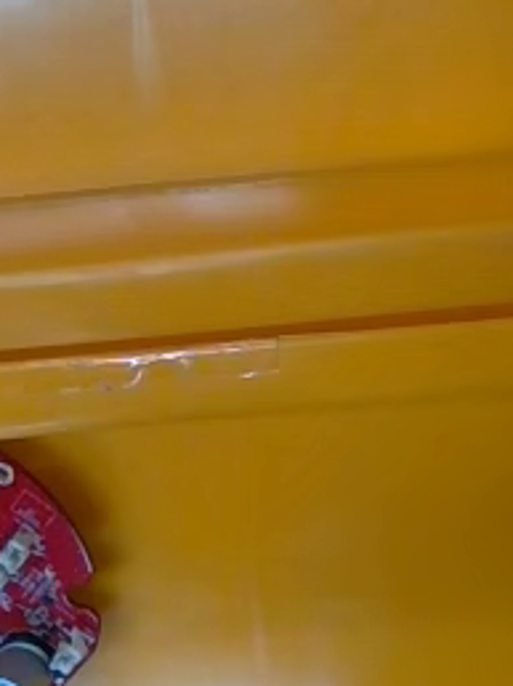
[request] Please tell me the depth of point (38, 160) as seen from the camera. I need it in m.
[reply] 0.251 metres
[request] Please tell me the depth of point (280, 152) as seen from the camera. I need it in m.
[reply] 0.245 metres
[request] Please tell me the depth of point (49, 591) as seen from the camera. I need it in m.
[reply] 0.268 metres
